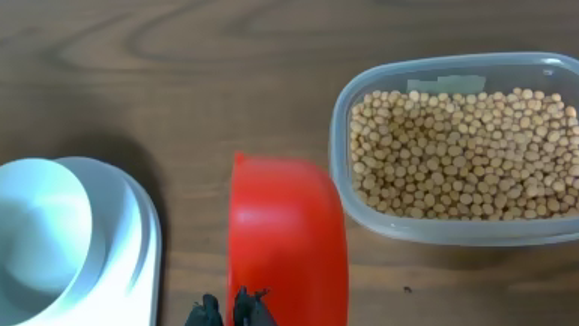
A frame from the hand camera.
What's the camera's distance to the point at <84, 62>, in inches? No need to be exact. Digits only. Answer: 18
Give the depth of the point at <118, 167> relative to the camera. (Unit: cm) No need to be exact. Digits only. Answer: 41
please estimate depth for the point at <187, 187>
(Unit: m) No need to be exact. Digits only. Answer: 0.40
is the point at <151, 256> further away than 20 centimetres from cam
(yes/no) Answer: yes
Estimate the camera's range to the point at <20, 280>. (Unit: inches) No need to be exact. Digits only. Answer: 13
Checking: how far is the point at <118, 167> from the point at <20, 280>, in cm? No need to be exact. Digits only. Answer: 12
